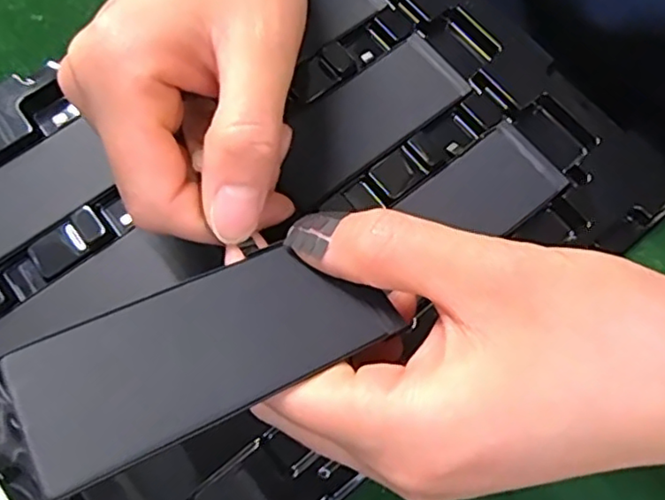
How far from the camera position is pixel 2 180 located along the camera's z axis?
25.7 centimetres

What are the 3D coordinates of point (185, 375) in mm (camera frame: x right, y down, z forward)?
(-35, 30, 148)

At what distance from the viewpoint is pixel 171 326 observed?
0.509 ft

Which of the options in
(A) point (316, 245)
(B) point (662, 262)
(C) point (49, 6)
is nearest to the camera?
(A) point (316, 245)

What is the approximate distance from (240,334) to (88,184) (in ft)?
0.50

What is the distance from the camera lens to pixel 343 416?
14.5cm

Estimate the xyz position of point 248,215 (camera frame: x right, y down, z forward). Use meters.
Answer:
(-0.024, -0.010, 0.173)

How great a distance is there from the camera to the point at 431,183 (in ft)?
0.85

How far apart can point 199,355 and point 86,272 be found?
0.11 metres

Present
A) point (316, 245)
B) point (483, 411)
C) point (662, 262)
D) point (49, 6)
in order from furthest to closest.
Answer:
1. point (49, 6)
2. point (662, 262)
3. point (316, 245)
4. point (483, 411)

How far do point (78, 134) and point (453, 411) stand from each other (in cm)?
20.4

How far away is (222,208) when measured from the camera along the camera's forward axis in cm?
17.0

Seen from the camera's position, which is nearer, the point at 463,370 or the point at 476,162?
the point at 463,370

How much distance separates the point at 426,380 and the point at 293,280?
0.153ft

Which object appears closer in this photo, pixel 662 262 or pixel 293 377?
pixel 293 377

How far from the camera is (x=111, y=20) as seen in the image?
16.1cm

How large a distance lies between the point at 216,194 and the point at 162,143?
2.0cm

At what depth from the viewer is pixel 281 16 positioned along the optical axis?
0.18m

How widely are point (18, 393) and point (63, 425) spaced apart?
13mm

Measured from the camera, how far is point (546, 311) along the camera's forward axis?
0.470ft

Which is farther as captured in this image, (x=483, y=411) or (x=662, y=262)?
(x=662, y=262)

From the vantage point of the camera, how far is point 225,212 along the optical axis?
170mm

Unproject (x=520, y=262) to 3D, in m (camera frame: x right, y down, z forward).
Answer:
(0.044, 0.003, 0.147)
